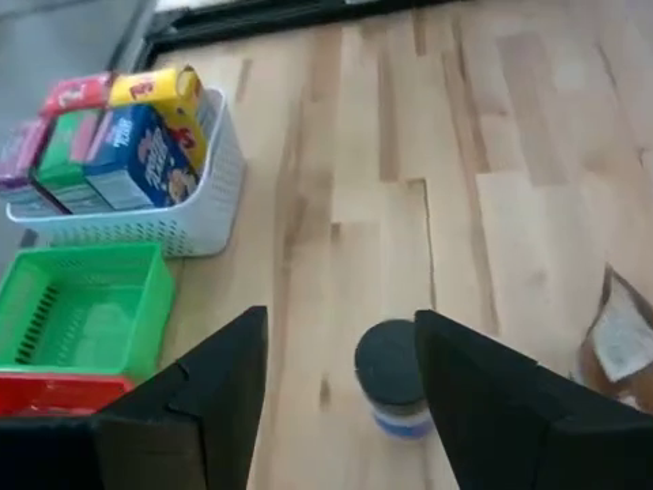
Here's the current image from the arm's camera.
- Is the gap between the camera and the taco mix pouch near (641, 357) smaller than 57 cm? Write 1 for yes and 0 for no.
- 1
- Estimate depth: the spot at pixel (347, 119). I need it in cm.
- ~47.1 cm
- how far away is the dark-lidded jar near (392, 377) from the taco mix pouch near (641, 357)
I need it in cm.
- ~13.2 cm
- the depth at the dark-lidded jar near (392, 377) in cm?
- ~21.8 cm
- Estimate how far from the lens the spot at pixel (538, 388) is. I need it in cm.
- ~6.8 cm
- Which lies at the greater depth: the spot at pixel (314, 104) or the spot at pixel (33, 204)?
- the spot at pixel (314, 104)
